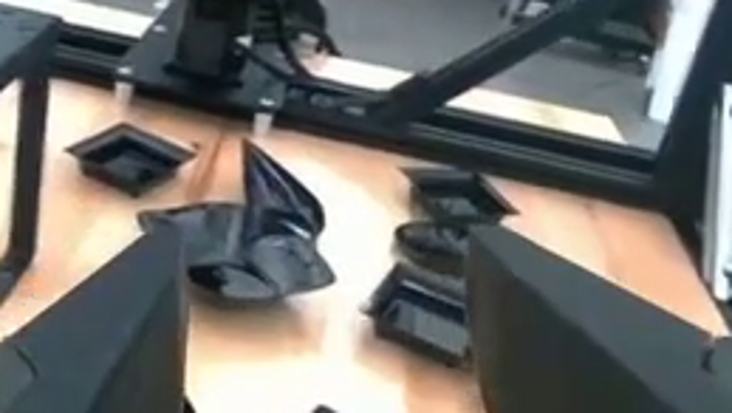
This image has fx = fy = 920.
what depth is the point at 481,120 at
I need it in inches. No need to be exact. 29 in
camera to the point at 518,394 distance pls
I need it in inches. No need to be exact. 4 in
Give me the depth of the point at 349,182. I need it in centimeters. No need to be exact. 65 cm
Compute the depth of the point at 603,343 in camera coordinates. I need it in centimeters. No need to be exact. 8 cm
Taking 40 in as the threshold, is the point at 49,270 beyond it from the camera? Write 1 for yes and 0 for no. 0
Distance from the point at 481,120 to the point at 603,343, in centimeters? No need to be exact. 68 cm
